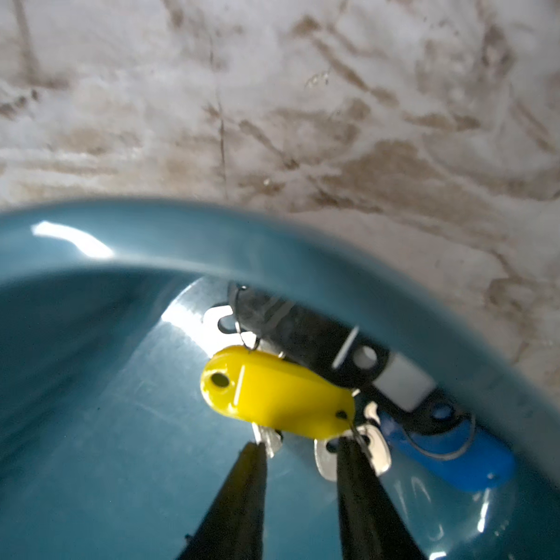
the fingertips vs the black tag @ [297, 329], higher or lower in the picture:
lower
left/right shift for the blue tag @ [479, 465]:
5.6 cm to the right
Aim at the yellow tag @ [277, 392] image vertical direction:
up
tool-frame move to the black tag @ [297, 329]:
0.2 cm to the left / 3.7 cm up / 1.0 cm forward
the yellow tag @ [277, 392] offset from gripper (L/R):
0.8 cm to the left
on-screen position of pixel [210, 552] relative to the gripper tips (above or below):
below
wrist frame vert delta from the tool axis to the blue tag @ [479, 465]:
0.6 cm down
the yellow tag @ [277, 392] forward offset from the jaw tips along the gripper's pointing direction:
0.8 cm
